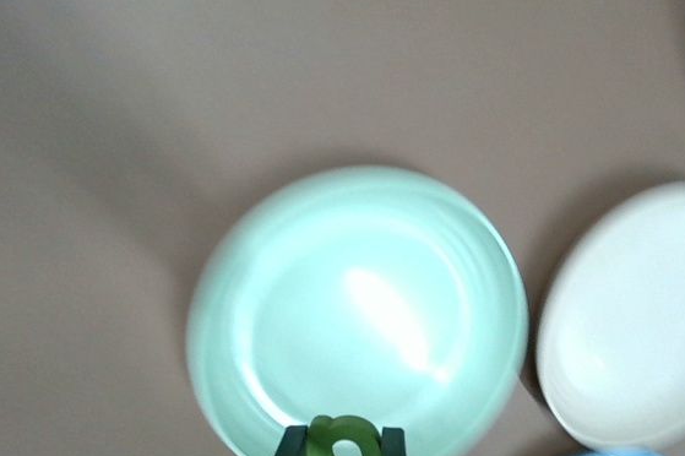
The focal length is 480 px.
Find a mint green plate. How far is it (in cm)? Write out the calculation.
Location: (363, 296)
Opposite edges: (190, 313), (527, 323)
Apparent span = √((527 − 190)² + (323 − 313)²) = 337 px
True span ≈ 20.4 cm
Depth = focal length × true span ÷ apparent span = 480 × 20.4 ÷ 337 = 29.1 cm
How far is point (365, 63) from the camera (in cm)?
25.7
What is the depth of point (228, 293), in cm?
25.2
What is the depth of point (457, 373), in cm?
31.9
